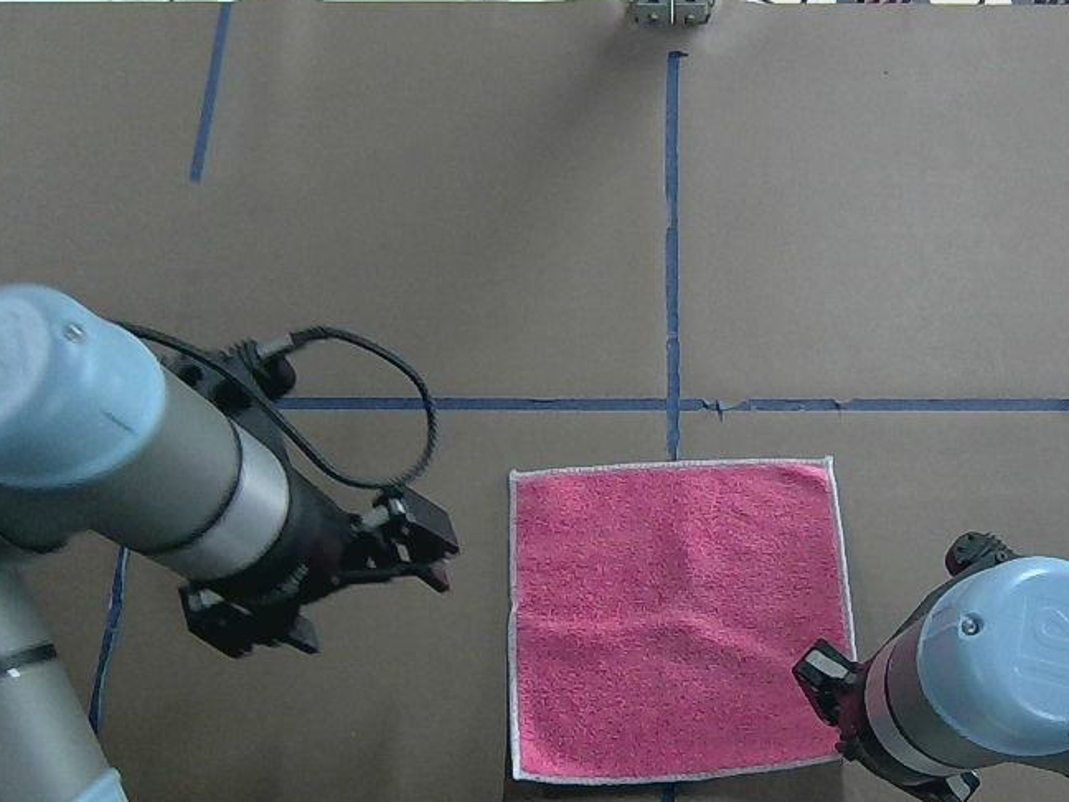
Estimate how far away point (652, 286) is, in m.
0.94
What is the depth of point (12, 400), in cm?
42.8
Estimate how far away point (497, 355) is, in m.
0.91
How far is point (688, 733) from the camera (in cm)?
80.2
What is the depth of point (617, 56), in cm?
102.0
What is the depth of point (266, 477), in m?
0.55
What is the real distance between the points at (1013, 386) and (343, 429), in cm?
52.1
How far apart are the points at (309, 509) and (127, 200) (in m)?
0.54
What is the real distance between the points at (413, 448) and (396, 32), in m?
0.41
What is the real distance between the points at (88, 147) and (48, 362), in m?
0.67
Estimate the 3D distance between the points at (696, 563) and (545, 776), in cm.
18.7
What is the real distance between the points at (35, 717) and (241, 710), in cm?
33.7
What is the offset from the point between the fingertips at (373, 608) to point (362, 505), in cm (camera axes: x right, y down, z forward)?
-4.6, -6.9, 13.2
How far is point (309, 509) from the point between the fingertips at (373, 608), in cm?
15.7
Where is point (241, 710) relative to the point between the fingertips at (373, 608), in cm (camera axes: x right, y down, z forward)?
-11.5, 7.6, 7.9
